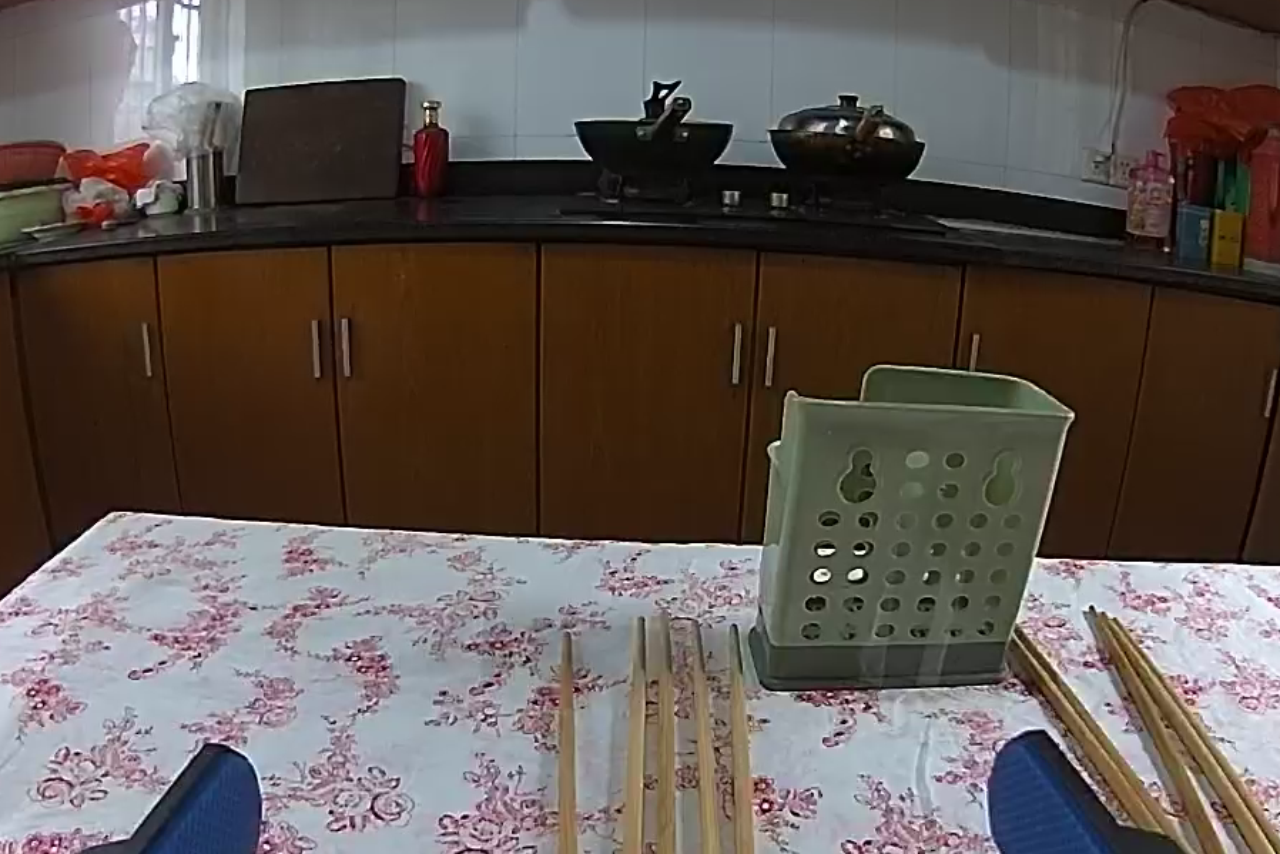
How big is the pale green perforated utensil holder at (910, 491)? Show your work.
True size ≈ 15.5 cm
Edge pixels: (897, 685), (927, 369)
Size in pixels = √((927 − 897)² + (685 − 369)²) = 317 px
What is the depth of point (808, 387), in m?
1.55
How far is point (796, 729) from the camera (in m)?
0.38
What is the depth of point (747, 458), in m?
1.60
